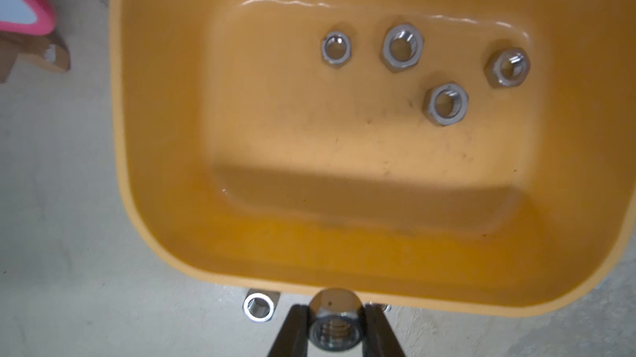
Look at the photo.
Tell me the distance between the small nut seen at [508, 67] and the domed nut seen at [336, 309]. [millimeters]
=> Approx. 175 mm
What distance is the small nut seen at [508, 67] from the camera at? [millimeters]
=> Approx. 173 mm
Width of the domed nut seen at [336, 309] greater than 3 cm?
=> No
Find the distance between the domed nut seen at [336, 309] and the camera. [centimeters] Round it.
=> Approx. 9 cm
